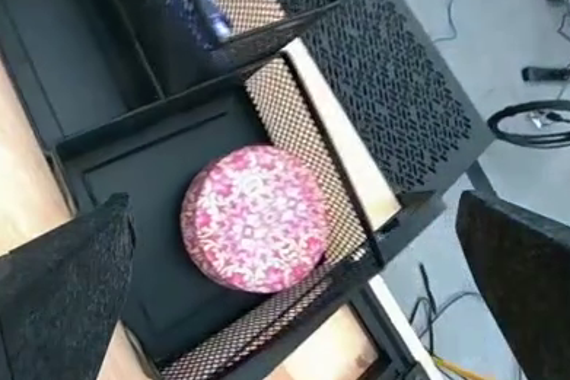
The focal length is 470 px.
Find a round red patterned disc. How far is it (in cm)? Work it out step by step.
Location: (252, 220)
Endpoints: (254, 146), (254, 291)
Apparent size = 291 − 146 = 145 px
Actual size ≈ 6.0 cm
Depth = focal length × actual size / apparent size = 470 × 6.0 / 145 = 19.4 cm
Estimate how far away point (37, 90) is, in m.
0.211
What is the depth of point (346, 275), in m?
0.211
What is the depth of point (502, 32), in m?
1.673
